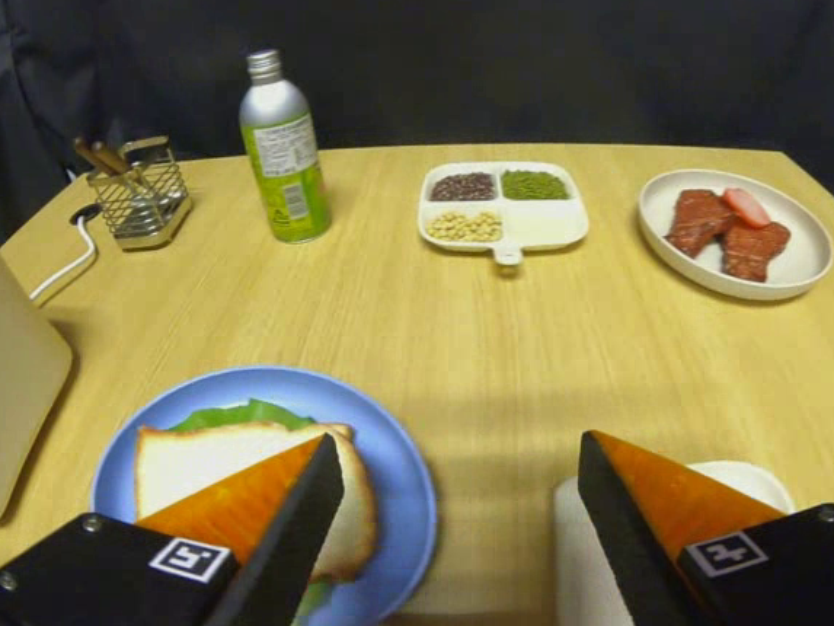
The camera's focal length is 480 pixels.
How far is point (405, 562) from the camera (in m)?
0.19
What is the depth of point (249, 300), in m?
0.38
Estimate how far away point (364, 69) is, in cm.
62.1
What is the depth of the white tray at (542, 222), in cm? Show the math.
Physical size ≈ 16.6 cm
Edge pixels: (418, 214), (587, 214)
Size in pixels = 587 − 418 = 169 px
Depth = focal length × physical size ÷ size in pixels = 480 × 16.6 ÷ 169 = 47.1 cm
